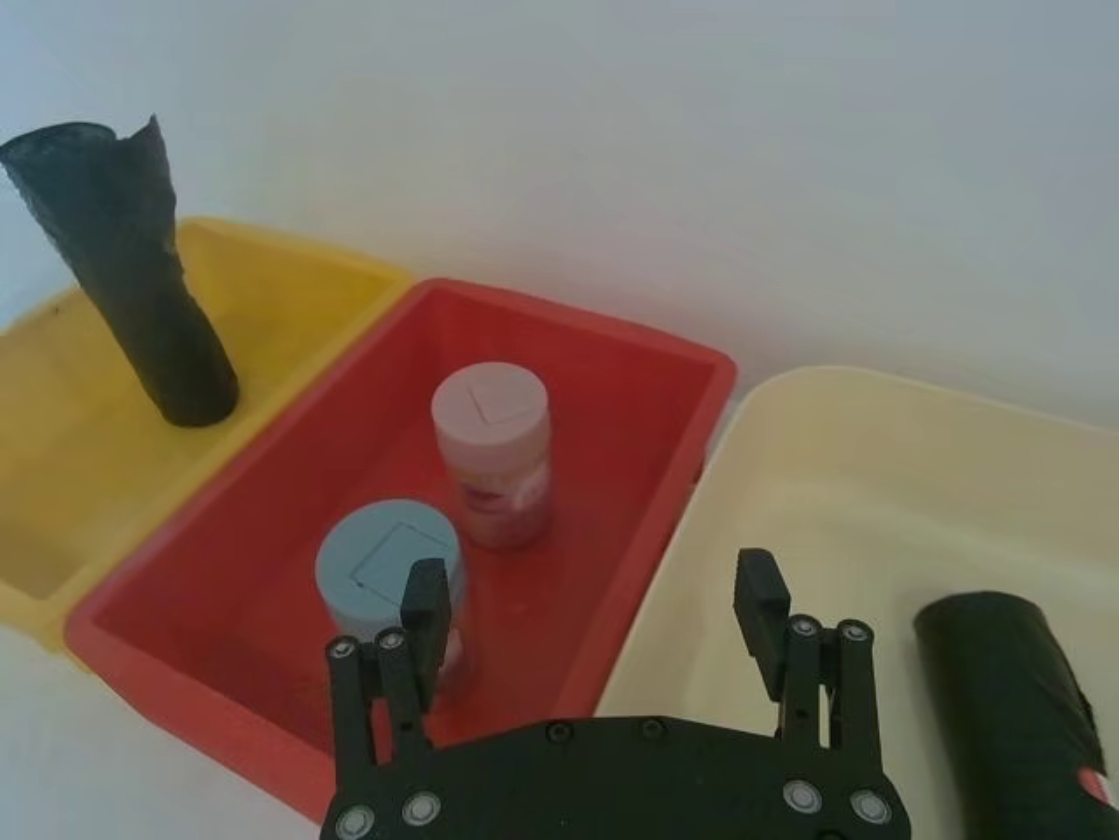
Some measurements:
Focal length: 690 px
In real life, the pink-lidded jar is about 3.6 inches long.
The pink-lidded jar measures 1.9 inches across.
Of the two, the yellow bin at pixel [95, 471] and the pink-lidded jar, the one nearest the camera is the pink-lidded jar.
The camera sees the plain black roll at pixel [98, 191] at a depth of 12.2 inches.
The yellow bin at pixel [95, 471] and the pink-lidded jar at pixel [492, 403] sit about 10.3 inches from each other.
